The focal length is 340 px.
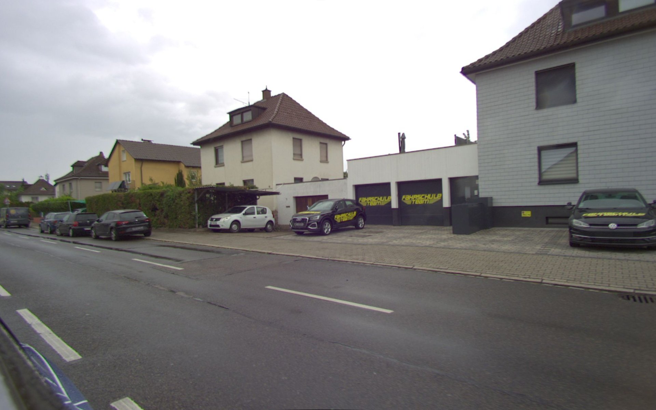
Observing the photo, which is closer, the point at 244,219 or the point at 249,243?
the point at 249,243

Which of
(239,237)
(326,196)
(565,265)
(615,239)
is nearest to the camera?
(565,265)

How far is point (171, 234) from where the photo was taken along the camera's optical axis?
1898cm

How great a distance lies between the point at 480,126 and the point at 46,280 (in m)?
15.2

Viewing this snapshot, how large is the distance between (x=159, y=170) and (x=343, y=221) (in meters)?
33.5

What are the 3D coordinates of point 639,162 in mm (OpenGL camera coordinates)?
(10465, 1318, -11273)

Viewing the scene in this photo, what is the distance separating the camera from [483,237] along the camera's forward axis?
1162 cm

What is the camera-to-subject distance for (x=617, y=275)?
20.4 ft

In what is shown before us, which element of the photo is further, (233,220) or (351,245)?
(233,220)

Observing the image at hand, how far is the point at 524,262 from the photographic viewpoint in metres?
7.50

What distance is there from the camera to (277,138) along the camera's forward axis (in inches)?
922

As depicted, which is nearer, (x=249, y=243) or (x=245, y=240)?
(x=249, y=243)

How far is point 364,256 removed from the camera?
31.3 ft

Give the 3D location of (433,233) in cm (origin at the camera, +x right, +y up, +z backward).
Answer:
(434, -114, -1342)

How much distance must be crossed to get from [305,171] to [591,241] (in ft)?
62.9

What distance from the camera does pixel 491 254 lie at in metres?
8.45

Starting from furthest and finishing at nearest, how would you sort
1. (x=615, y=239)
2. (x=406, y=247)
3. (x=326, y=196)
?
(x=326, y=196) → (x=406, y=247) → (x=615, y=239)

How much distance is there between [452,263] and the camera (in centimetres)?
789

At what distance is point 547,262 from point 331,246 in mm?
6319

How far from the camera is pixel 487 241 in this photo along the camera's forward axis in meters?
10.6

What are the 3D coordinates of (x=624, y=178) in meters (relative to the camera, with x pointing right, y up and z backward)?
(10.14, 0.83, -11.48)

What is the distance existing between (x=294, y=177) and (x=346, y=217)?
9.91 meters

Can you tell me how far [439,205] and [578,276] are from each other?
397 inches
